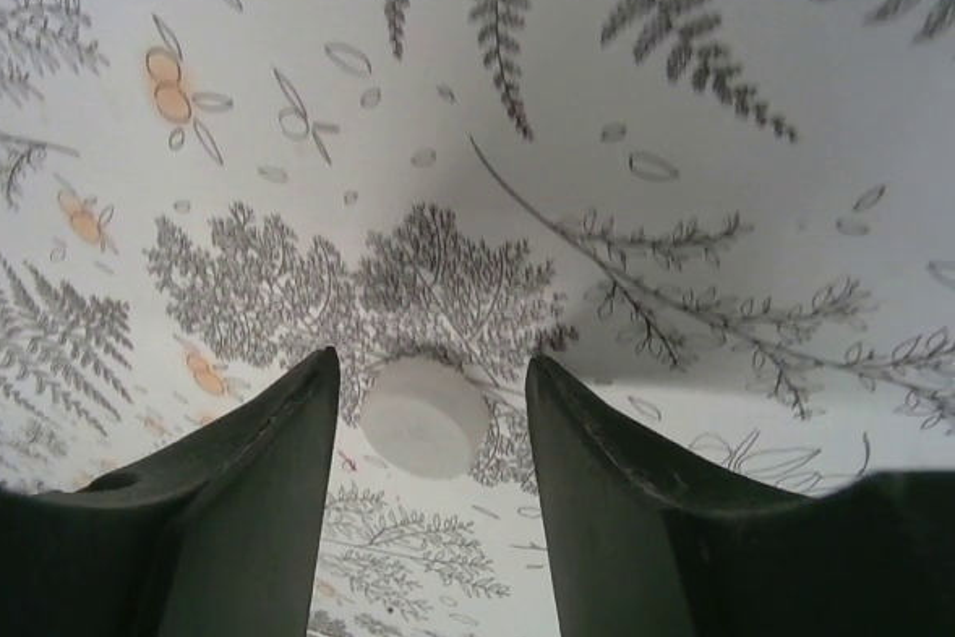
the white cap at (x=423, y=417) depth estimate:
166 mm
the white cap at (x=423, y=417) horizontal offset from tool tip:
left: 2 mm
